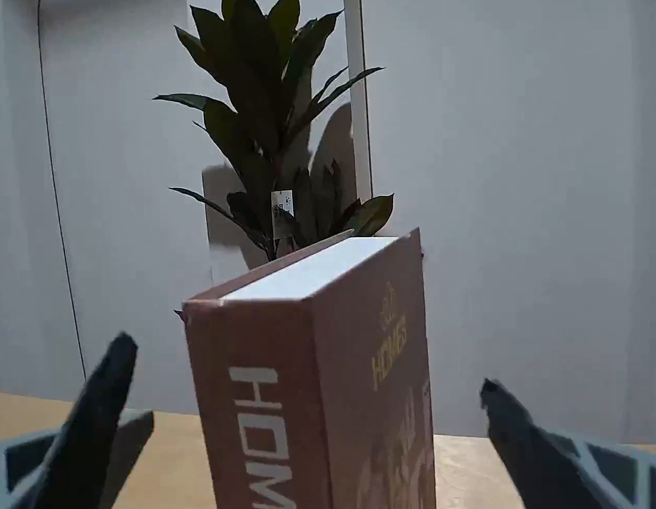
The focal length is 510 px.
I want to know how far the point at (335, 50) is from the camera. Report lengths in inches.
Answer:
54.9 in.
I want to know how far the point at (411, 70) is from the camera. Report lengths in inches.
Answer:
60.4 in.
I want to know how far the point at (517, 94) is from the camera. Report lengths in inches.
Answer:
57.2 in.
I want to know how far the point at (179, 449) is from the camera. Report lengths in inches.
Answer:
22.7 in.
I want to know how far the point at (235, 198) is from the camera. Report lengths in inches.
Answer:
57.0 in.
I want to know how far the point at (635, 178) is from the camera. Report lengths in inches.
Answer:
54.7 in.
